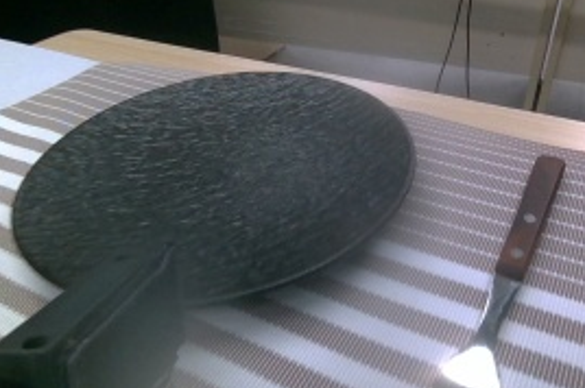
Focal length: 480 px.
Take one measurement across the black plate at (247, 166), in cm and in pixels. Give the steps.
True span ≈ 19.6 cm
Edges: (16, 239), (408, 137)
Span in pixels = sqrt((408 - 16)^2 + (239 - 137)^2) = 405 px
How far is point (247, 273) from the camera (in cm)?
19.8
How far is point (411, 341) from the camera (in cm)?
19.0
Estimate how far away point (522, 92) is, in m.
1.31
